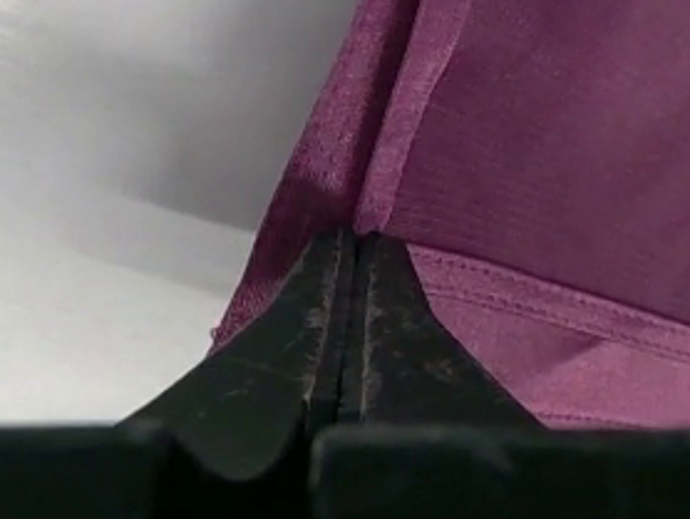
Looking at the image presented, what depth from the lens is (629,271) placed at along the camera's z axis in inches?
7.83

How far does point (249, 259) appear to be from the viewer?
0.586 ft

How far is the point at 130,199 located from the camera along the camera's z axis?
0.583 feet

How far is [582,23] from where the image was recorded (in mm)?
169

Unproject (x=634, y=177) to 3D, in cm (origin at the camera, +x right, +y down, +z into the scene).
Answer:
(5.7, -1.6, 18.8)

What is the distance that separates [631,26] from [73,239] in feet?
0.358

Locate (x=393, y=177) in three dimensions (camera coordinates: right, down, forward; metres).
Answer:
(0.009, -0.015, 0.174)

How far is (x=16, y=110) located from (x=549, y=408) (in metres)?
0.123

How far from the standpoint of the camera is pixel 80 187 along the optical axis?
0.574 ft

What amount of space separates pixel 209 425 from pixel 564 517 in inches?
1.98

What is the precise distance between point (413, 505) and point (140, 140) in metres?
0.147

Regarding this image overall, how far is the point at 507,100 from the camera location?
174mm

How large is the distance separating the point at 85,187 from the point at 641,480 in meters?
0.154

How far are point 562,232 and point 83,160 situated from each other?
0.092 meters

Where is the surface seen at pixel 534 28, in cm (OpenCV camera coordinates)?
(3.4, -4.1, 16.8)

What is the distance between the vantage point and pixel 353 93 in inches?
6.42

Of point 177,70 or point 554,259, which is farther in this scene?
point 554,259

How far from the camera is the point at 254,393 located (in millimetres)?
88

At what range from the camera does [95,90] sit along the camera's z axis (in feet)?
0.543
